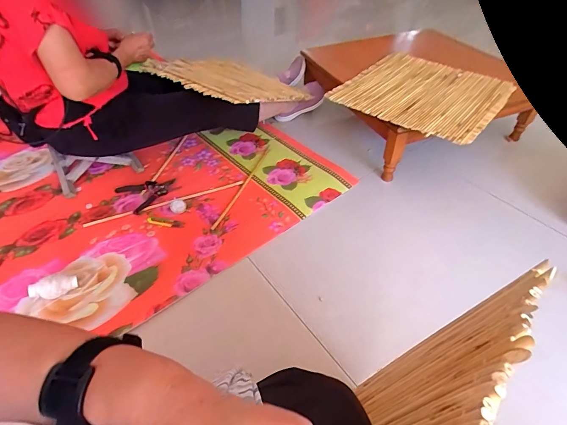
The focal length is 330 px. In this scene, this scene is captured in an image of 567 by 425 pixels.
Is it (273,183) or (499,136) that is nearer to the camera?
(273,183)

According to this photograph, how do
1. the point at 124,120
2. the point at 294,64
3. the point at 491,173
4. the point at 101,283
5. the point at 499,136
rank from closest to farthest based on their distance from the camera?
the point at 101,283 < the point at 124,120 < the point at 491,173 < the point at 499,136 < the point at 294,64

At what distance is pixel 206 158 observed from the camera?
4.351ft

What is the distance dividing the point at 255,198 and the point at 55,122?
615 mm

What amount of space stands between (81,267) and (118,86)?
1.789 ft

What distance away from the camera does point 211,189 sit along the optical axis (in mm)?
1172

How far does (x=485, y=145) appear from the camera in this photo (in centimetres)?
119.7

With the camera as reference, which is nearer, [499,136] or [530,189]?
[530,189]

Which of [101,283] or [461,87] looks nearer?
[101,283]

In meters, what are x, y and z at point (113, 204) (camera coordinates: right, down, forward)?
(-0.578, -0.028, 1.132)

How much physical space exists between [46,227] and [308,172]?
87.4 centimetres

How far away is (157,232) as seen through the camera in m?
1.037

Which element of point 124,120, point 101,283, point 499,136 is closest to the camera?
point 101,283

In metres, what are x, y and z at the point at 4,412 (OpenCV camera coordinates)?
(-0.217, 0.156, 0.260)

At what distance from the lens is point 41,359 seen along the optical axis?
0.782 feet

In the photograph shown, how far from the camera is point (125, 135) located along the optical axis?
102.0 centimetres

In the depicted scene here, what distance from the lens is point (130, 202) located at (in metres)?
1.129

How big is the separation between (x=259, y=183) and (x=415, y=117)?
0.551 meters

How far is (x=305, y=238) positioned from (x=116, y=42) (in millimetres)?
964

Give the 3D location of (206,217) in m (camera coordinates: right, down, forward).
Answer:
(-0.246, 0.016, 1.073)

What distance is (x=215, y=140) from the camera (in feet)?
4.654

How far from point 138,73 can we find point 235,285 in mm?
910

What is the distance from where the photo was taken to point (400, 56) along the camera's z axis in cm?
133.8
